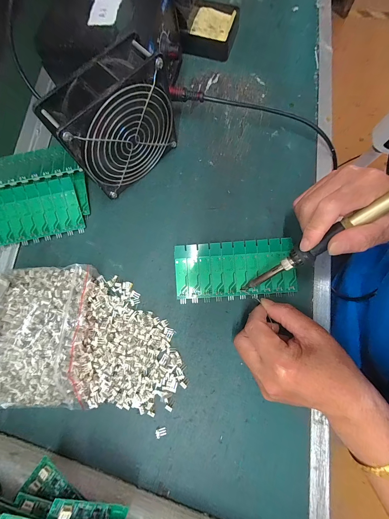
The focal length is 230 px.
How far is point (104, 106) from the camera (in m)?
0.23
